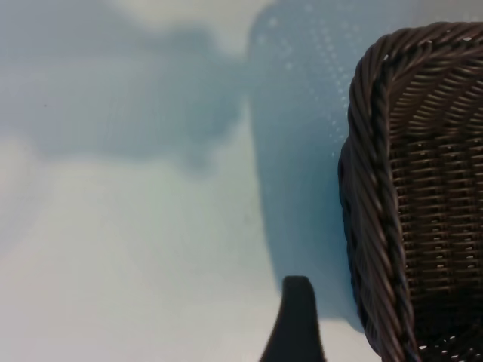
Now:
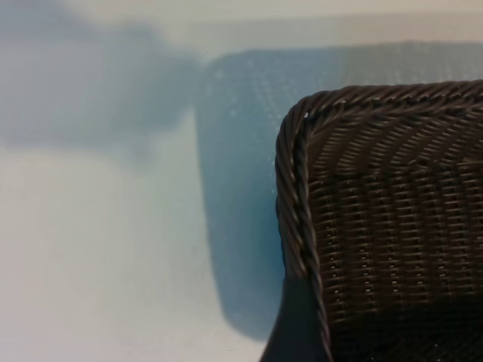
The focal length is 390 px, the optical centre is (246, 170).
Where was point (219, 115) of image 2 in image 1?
[273, 68]
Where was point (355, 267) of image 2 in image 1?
[426, 240]
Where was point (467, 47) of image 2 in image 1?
out of view
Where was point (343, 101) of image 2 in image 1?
[429, 41]
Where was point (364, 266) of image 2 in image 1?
[436, 239]
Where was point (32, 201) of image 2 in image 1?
[75, 163]
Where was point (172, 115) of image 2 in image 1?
[221, 69]
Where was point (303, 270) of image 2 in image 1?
[383, 241]
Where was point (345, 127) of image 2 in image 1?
[427, 73]
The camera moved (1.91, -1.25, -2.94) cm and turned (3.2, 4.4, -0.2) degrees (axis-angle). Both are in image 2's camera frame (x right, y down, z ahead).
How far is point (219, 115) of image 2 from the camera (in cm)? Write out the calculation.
Same point in image 1: (273, 68)
Lens distortion: small
Corrected for the turn = (273, 68) rotated by (-3.2, -4.4, 0.2) degrees = (243, 91)
Shift in x = 243 - 219 = 24 px
Pixels from centre = 243 - 246 = -3 px
Depth = (focal length * move right - pixels from centre * move ahead) / shift = (390 * 1.91 - (-3) * (-2.94)) / 24 = (744.9 - 8.82) / 24 = 736.08 / 24 = 30.7 cm
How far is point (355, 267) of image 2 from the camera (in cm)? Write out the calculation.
Same point in image 1: (426, 240)
Lens distortion: small
Corrected for the turn = (426, 240) rotated by (-3.2, -4.4, 0.2) degrees = (392, 261)
Shift in x = 392 - 355 = 37 px
Pixels from centre = 392 - 246 = 146 px
Depth = (focal length * move right - pixels from centre * move ahead) / shift = (390 * 1.91 - 146 * (-2.94)) / 37 = (744.9 - (-429.24)) / 37 = 1174.14 / 37 = 31.7 cm
